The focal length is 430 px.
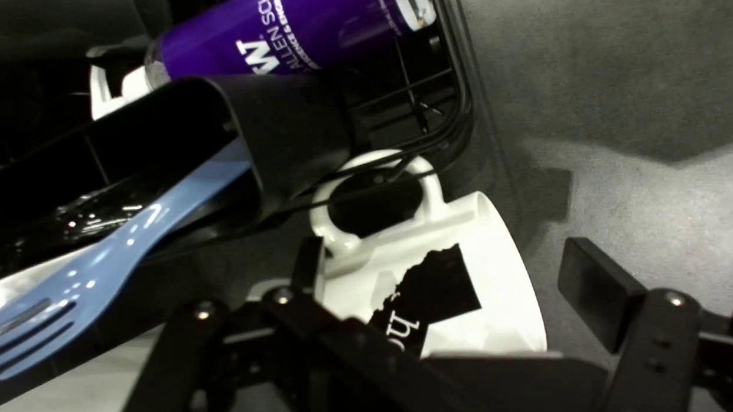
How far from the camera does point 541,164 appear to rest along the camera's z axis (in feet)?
0.826

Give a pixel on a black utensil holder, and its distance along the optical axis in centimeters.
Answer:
[298,134], 17.5 centimeters

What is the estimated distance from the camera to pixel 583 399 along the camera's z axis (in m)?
0.083

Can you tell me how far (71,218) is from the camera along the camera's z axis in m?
0.171

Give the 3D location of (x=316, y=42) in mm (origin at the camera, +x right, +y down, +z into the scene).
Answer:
(-23, -75, 199)

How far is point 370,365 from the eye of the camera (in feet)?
0.271

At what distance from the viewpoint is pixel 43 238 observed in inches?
6.69

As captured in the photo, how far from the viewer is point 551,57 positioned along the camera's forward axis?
0.793 ft

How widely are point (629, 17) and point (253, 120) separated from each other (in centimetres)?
20.3

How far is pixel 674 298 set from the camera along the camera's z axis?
0.114 meters

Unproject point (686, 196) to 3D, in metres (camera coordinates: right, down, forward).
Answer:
(0.167, -0.005, 0.227)

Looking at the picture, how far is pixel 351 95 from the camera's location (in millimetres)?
251

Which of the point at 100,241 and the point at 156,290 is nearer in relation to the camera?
the point at 100,241

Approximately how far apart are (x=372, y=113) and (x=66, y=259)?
166 mm

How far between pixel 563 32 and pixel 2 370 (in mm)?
296

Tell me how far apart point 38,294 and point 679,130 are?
11.71 inches

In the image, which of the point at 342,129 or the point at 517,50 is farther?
the point at 517,50

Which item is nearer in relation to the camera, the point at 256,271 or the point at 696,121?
the point at 696,121

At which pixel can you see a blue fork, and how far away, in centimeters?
[133, 240], 16.8 centimeters
